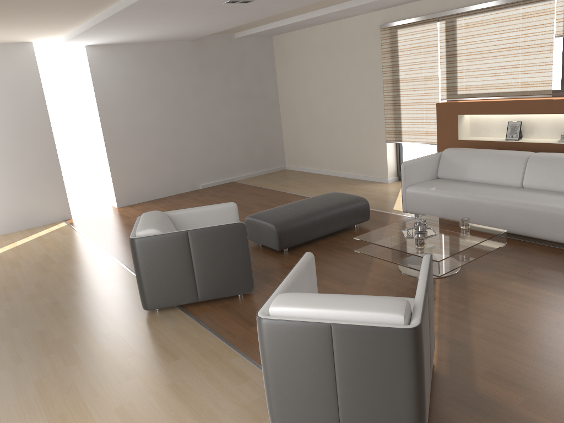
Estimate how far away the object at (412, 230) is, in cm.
424.5
